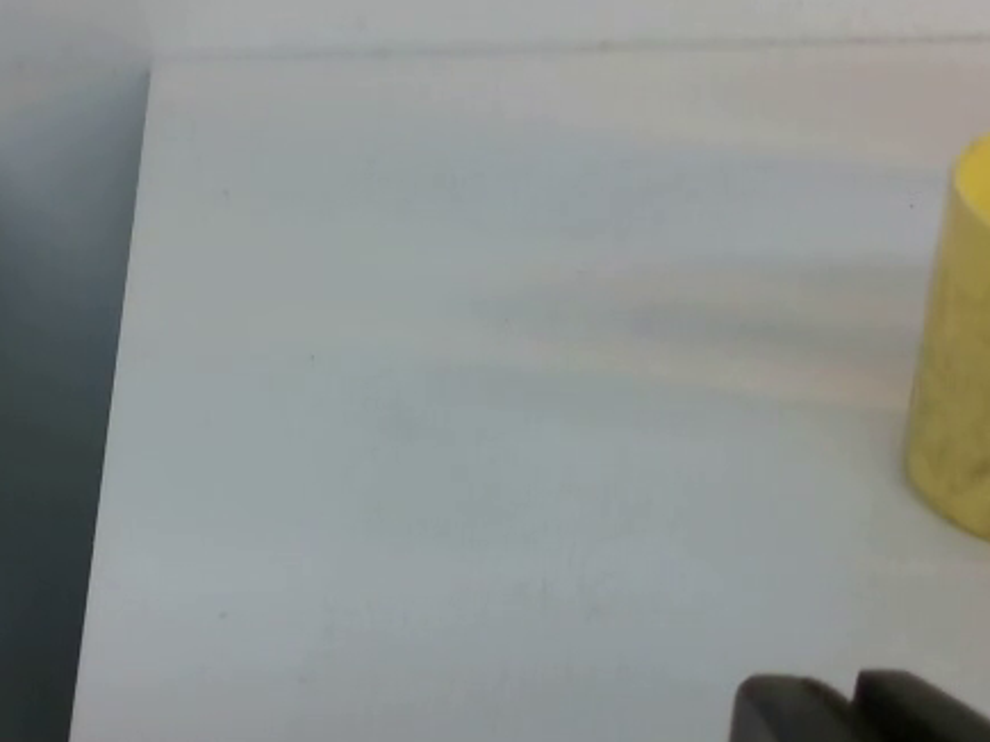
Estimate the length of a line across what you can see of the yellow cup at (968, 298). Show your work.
Actual size ≈ 9.4 cm
Edge pixels: (968, 146), (968, 531)
Size in pixels = 531 - 146 = 385 px
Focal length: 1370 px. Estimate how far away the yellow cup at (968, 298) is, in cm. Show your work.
Distance = focal length · actual size / size in pixels = 1370 · 9.4 / 385 = 33.4 cm
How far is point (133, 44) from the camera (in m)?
0.593
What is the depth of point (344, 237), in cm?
47.6
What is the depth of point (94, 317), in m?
0.681
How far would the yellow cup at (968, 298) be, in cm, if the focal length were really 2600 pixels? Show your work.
Distance = focal length · actual size / size in pixels = 2600 · 9.4 / 385 = 63.5 cm
